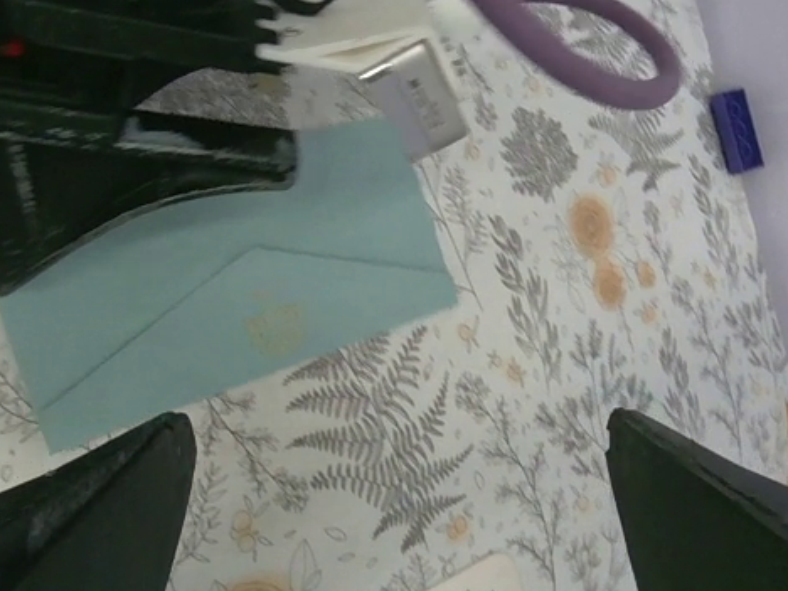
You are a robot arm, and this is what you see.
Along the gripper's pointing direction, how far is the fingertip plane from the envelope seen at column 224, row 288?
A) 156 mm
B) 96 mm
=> A) 156 mm
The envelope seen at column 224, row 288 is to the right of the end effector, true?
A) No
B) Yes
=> A) No
